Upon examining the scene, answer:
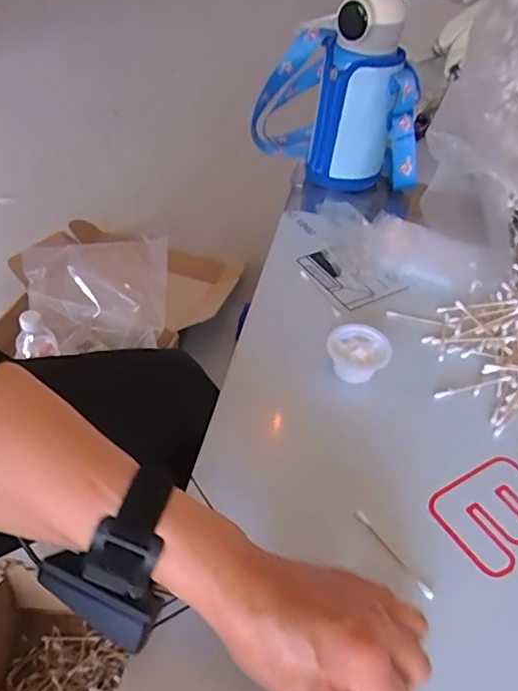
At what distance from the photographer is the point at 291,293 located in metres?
0.582

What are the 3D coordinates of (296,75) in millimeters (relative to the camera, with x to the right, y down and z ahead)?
(47, -342, 740)

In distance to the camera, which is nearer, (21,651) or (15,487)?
(15,487)

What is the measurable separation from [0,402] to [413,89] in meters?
0.570

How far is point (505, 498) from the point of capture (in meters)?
0.427

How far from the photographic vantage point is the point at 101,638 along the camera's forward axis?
720mm

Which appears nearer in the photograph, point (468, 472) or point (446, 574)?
point (446, 574)

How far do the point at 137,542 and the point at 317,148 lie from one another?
0.567 meters

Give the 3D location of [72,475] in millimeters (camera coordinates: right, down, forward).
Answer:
(-95, 66, 283)

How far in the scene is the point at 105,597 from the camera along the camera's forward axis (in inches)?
11.93

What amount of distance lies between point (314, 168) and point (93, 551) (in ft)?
1.869

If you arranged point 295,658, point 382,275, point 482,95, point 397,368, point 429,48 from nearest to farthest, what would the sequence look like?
point 295,658, point 397,368, point 382,275, point 482,95, point 429,48

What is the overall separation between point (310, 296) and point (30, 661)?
1.865ft

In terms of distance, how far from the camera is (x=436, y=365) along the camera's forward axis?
514 millimetres

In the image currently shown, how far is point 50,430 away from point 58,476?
0.080ft

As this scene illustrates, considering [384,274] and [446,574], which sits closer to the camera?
[446,574]

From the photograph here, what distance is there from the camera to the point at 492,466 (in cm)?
44.7

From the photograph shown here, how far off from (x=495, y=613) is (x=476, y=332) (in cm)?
26.1

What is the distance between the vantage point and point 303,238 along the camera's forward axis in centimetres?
64.8

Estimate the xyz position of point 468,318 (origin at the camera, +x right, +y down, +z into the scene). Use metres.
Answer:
(0.201, -0.026, 0.555)

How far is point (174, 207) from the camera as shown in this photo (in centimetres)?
181.7

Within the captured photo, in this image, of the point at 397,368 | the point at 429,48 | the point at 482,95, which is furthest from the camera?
the point at 429,48

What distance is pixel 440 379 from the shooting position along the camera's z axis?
50.1cm
